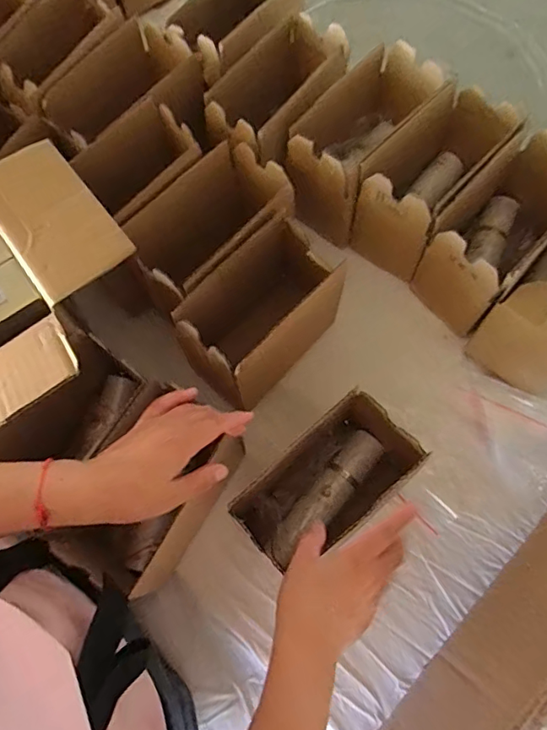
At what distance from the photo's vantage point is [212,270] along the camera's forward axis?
0.550 metres

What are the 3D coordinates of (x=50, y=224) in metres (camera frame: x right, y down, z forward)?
(-0.227, -0.143, 0.530)

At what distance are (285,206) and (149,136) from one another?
0.191 meters

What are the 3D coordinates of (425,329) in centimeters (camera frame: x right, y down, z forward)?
(20.6, -4.8, 70.3)

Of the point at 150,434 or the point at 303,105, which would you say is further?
the point at 303,105

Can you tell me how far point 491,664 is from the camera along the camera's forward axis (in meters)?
0.437

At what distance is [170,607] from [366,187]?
0.537 metres

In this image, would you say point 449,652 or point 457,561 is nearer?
point 449,652

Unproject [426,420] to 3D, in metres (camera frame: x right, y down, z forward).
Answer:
(0.194, 0.070, 0.658)

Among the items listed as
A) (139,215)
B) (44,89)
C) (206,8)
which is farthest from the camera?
(206,8)

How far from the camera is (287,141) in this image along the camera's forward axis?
24.43 inches

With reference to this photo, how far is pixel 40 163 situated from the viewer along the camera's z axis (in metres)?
0.552

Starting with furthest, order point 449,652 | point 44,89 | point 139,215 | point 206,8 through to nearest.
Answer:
1. point 206,8
2. point 44,89
3. point 139,215
4. point 449,652

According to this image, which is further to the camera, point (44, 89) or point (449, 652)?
point (44, 89)

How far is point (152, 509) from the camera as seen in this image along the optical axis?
0.405 m

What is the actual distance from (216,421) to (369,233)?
0.370m

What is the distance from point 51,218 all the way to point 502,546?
24.14 inches

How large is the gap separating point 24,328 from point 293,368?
0.342m

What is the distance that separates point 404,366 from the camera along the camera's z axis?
0.694 metres

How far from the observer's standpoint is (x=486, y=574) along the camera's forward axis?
602 mm

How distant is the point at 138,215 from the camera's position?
57.8cm

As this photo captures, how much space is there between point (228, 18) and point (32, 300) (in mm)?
519

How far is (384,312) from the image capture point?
72.3cm
